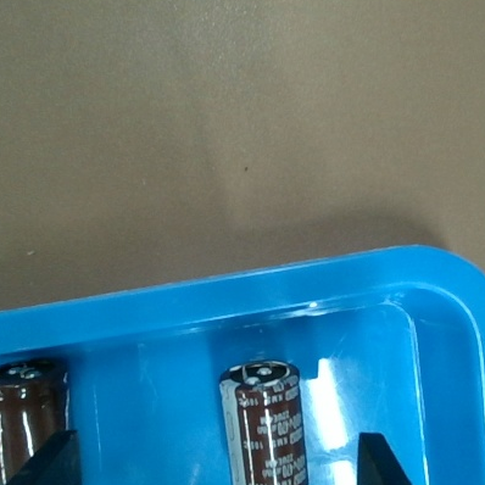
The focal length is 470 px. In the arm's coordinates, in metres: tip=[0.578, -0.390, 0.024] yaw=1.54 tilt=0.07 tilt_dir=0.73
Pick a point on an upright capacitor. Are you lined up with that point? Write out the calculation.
Upright capacitor: at (268, 434)
Going straight down, the gripper lands at: (220, 420)
Gap right in the image ≈ 0.017 m
Gap up in the image ≈ 0.009 m, after correcting for the viewing angle (in raw pixels, the point is below the landing spot)
Image right, in the arm's axes = (cos(yaw), sin(yaw)) = (cos(1.54), sin(1.54)) = (0.031, 1.000)
Image up, in the arm's axes = (-sin(yaw), cos(yaw)) = (-1.000, 0.031)
Move = gap right × image right + gap up × image up = 0.017 × (0.031, 1.000) + 0.009 × (-1.000, 0.031) = (-0.008, 0.017) m
Goal = tip + move = (0.578, -0.390) + (-0.008, 0.017) = (0.570, -0.373) m
Length of the move = √((-0.008)² + 0.017²) = 0.019 m
Lined up (within 0.02 m)? 0.019 < 0.02, so yes
